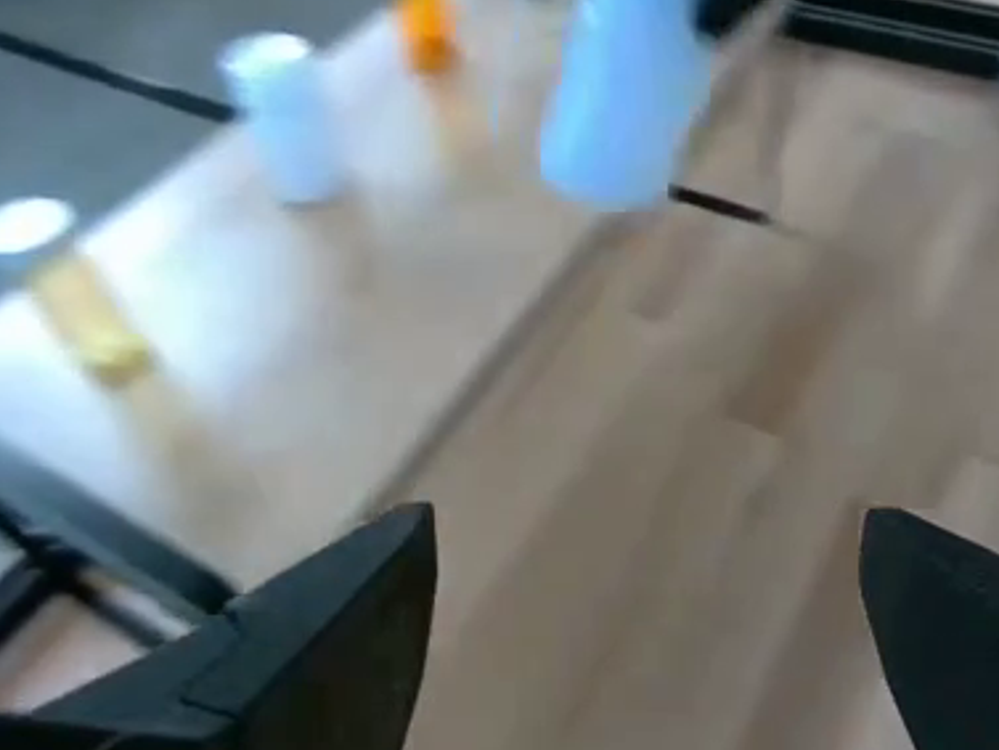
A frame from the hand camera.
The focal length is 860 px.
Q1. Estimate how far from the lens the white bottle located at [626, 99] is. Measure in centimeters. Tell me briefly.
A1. I'd say 21.7 cm.

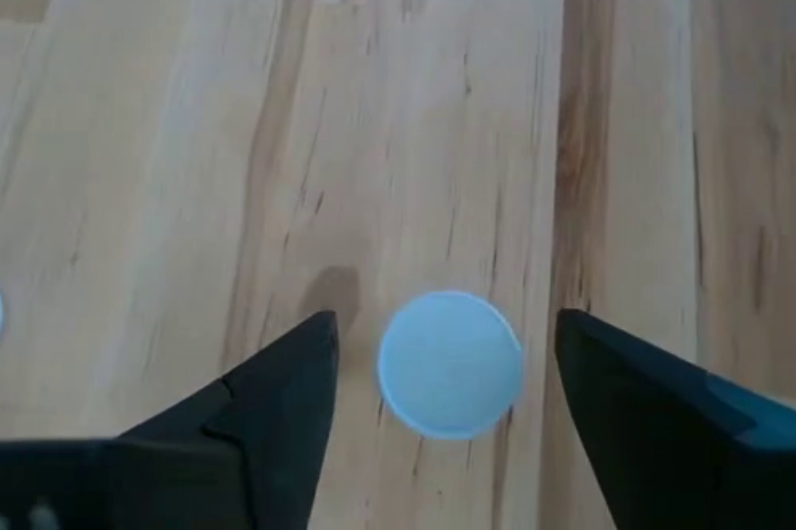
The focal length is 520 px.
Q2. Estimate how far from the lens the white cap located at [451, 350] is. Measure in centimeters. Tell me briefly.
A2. I'd say 9.3 cm.

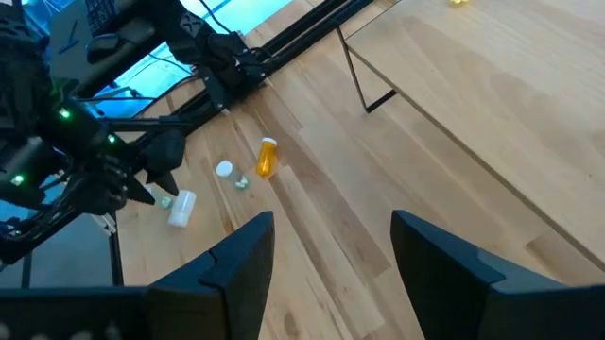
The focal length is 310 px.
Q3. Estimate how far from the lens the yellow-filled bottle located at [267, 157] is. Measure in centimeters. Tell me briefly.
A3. I'd say 52.4 cm.

